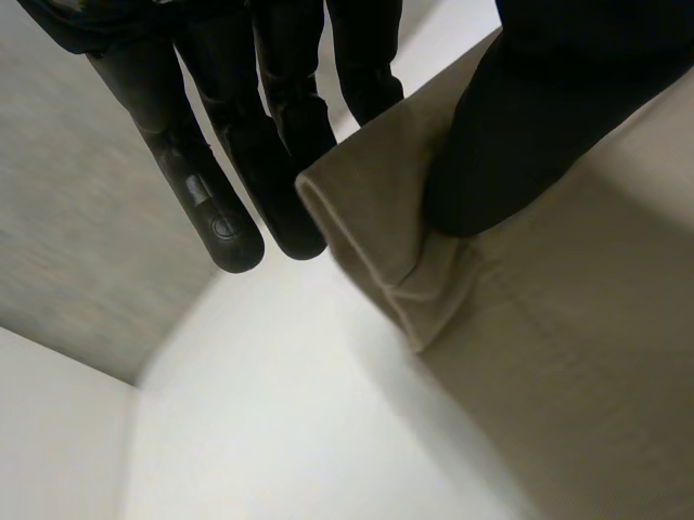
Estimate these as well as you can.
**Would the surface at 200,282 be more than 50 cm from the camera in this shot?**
Yes

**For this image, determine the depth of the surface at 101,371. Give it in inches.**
That's 27.2 in.

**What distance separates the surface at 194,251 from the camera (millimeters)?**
About 691 mm.

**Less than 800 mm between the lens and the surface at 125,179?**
Yes

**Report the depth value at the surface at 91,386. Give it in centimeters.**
That's 63.4 cm.

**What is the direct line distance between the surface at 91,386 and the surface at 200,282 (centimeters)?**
They're about 22.0 cm apart.

